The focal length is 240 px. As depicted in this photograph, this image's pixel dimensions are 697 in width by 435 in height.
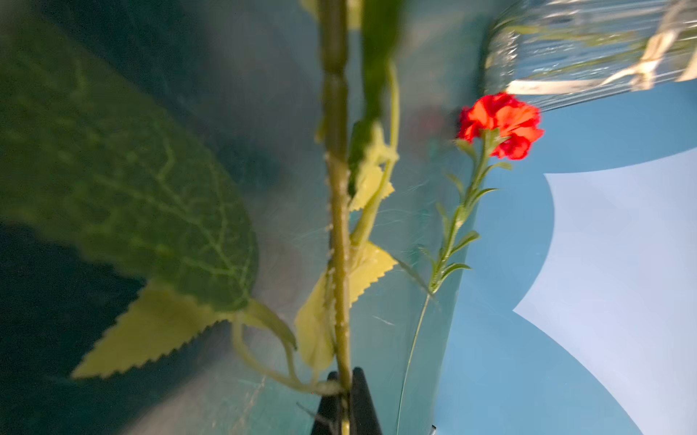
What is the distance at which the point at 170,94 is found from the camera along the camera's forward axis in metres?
0.067

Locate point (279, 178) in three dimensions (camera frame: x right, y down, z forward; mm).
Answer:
(-26, -21, 98)

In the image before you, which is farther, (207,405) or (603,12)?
(603,12)

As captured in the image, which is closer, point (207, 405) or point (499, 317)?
point (207, 405)

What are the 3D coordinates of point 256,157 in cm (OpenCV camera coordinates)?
(-3.2, -2.6, 8.9)

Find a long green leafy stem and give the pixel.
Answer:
(338,226)

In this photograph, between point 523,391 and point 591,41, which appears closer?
point 591,41

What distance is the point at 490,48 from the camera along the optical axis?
0.802ft

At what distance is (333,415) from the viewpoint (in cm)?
7.4

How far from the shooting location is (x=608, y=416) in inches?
12.06

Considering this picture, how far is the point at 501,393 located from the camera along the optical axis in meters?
0.371

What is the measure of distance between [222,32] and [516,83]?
27.1cm

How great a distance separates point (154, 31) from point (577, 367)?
500 mm

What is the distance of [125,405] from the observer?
7.3cm

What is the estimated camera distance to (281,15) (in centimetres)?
8.5

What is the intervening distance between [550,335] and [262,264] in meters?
0.431

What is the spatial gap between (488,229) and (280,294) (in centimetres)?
39.2

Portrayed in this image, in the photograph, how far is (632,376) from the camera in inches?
11.77
